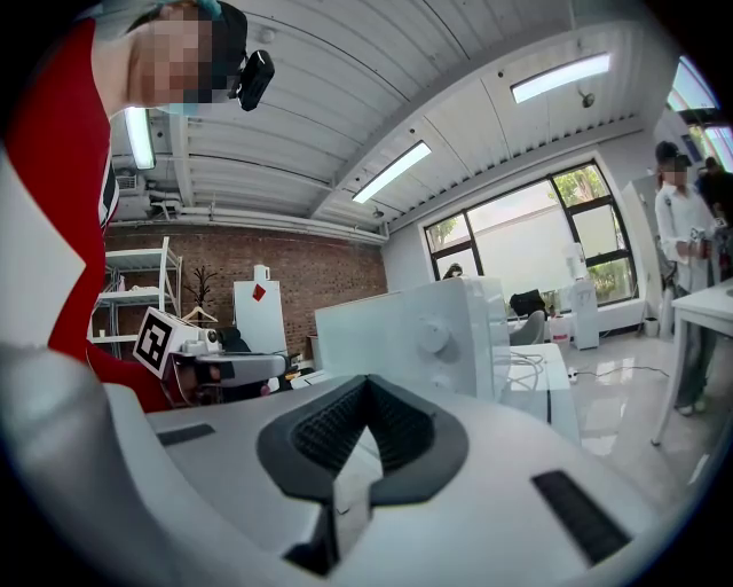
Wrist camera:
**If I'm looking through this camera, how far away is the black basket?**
no black basket visible

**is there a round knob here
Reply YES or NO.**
YES

